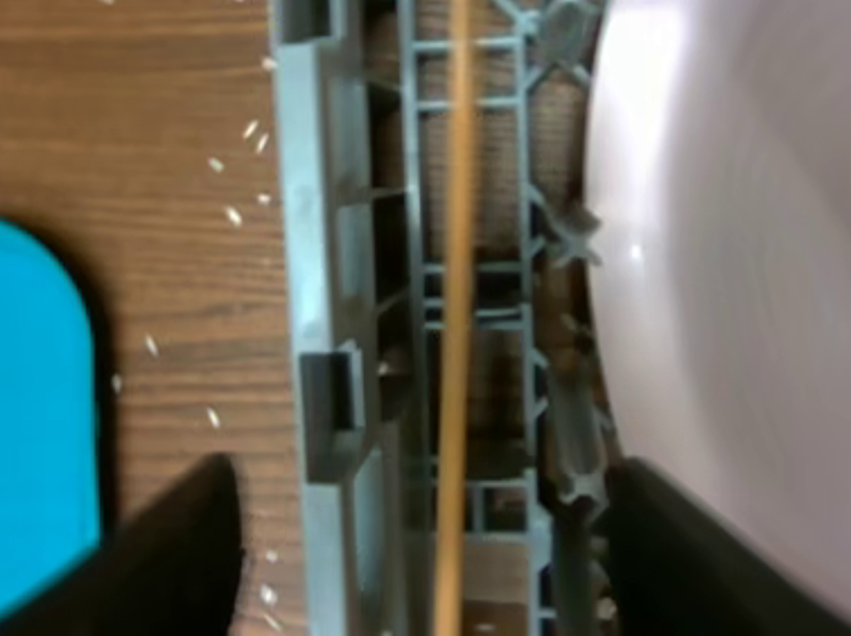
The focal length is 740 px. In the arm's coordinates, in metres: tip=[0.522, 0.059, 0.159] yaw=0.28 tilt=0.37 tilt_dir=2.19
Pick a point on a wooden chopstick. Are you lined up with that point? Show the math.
Wooden chopstick: pixel (457, 341)
Where the gripper would land: (482, 298)
Error right in the picture ≈ -0.008 m
Error up in the picture ≈ -0.012 m
Picture right, in the arm's axes = (cos(yaw), sin(yaw)) = (cos(0.28), sin(0.28)) = (0.961, 0.276)
Picture up, in the arm's axes = (-sin(yaw), cos(yaw)) = (-0.276, 0.961)
Move = error right × picture right + error up × picture up = -0.008 × (0.961, 0.276) + (-0.012) × (-0.276, 0.961) = (-0.004, -0.014) m
Target = tip + move = (0.522, 0.059) + (-0.004, -0.014) = (0.518, 0.045) m
Distance to move = √((-0.004)² + (-0.014)²) = 0.015 m
Lined up (within 0.02 m)? 0.015 < 0.02, so yes
